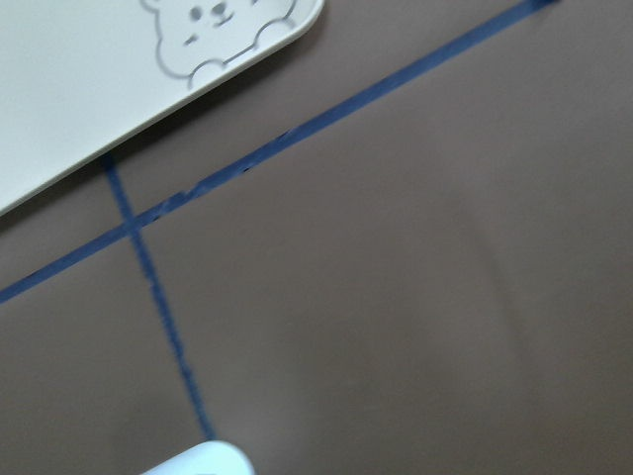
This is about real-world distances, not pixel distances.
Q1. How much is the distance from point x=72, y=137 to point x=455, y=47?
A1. 28.6 cm

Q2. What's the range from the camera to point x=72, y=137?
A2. 35.1 cm

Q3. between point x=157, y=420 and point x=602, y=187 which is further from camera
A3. point x=157, y=420

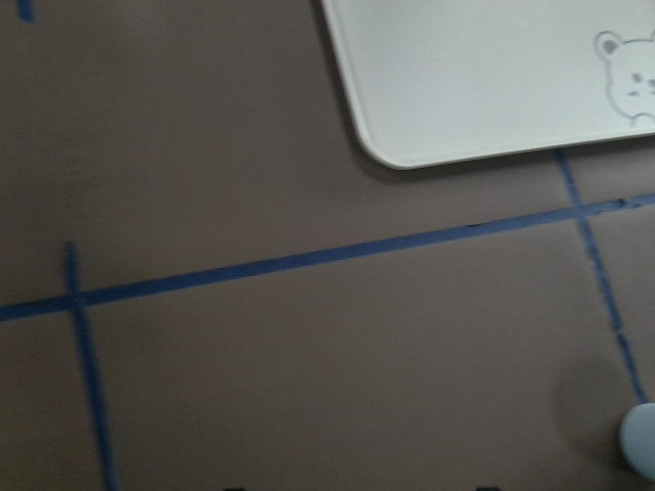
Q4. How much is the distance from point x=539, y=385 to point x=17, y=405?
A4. 37.1 cm

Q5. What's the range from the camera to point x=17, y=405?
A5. 30.8 cm

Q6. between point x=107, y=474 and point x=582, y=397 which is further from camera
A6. point x=582, y=397

